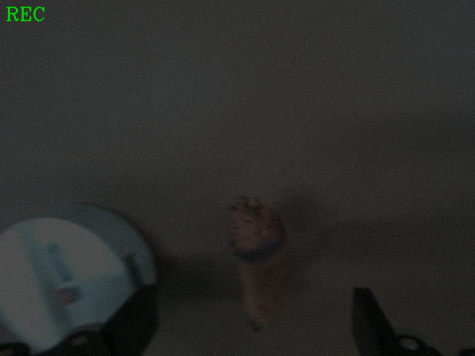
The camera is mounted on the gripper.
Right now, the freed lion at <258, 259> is four centimetres from the gripper tips.
